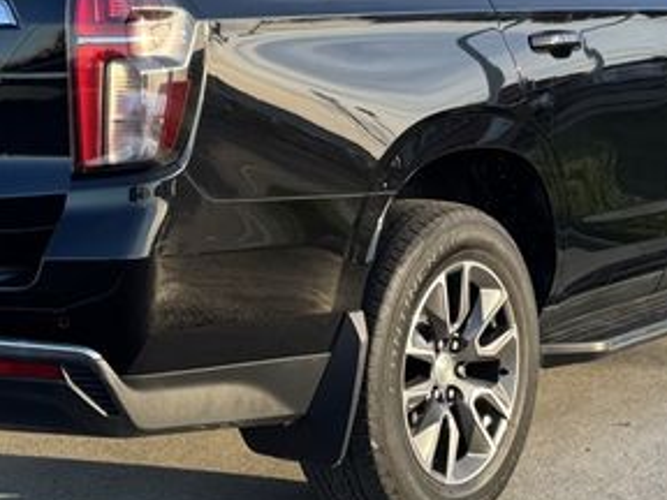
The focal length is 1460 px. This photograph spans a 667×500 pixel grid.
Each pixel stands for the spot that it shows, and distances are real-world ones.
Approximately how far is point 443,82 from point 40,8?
3.67 feet

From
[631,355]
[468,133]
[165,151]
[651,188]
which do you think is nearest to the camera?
[165,151]

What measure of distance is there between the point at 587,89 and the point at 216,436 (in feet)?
5.40

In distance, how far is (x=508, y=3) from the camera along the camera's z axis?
4.04m

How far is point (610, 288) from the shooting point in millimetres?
4626

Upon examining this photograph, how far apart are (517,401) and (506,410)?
0.04 metres

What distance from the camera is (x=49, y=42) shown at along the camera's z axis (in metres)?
3.08

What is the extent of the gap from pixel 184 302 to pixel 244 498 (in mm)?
1253

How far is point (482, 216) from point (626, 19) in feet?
3.09

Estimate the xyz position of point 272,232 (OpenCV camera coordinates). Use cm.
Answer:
(-14, -4, 333)

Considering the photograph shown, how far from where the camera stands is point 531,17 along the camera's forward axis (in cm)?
411

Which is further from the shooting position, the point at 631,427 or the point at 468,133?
the point at 631,427

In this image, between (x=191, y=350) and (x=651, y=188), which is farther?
(x=651, y=188)

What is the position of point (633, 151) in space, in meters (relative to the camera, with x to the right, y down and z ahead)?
(0.91, -0.30, 4.50)

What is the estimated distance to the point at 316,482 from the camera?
3.87m

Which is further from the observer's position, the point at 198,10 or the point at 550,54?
the point at 550,54

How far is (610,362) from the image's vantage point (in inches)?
229

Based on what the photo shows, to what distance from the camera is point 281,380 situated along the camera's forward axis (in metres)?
3.45

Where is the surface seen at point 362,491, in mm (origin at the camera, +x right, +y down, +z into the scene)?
(72, 617, 3789)

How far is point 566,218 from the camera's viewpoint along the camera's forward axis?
4290 mm

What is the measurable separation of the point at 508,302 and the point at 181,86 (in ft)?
4.40

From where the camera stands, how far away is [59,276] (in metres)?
3.10

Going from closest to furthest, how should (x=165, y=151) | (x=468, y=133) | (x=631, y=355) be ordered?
(x=165, y=151) < (x=468, y=133) < (x=631, y=355)
